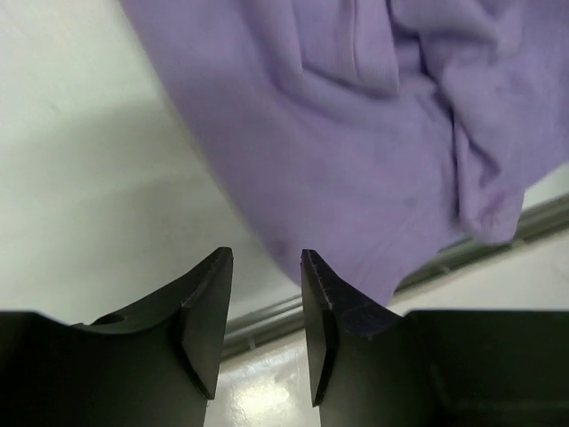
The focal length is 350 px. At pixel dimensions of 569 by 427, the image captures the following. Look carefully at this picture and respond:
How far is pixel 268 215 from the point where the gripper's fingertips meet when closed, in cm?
2.9

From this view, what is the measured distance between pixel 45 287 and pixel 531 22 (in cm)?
25.8

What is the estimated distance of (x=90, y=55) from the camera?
0.389ft

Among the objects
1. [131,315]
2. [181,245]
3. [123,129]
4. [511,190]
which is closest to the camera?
[131,315]

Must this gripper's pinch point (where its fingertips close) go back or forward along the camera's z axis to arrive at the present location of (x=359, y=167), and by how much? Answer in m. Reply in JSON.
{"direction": "forward", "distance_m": 0.025}

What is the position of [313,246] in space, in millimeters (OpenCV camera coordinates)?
(20, 16, 192)

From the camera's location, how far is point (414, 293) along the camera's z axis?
0.238m

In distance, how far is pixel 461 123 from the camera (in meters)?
0.180

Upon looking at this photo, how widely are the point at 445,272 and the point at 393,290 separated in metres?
0.045

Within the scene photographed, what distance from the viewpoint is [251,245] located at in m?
0.179

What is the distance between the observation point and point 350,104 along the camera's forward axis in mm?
156

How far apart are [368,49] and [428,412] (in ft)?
0.475

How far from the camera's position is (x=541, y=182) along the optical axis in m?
0.225

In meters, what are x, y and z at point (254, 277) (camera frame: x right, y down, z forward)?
(-0.013, 0.033, 0.191)

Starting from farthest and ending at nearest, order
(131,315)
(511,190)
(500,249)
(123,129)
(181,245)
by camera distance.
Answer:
(500,249) > (511,190) > (181,245) > (123,129) > (131,315)

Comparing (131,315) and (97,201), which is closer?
(131,315)

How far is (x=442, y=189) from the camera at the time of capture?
0.651ft

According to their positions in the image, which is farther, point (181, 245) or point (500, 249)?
point (500, 249)

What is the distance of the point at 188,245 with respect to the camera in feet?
0.551

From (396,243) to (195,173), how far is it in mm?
127

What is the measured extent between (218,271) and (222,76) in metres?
0.075

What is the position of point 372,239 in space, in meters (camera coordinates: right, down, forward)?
(0.055, 0.013, 0.203)

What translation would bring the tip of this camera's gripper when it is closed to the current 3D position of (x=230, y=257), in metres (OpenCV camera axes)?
(-0.015, 0.001, 0.001)

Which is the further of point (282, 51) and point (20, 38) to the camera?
point (282, 51)

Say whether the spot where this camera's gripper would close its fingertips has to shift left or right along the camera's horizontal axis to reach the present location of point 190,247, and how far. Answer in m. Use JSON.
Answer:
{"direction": "left", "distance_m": 0.037}

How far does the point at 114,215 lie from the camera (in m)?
0.149

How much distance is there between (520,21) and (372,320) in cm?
17.2
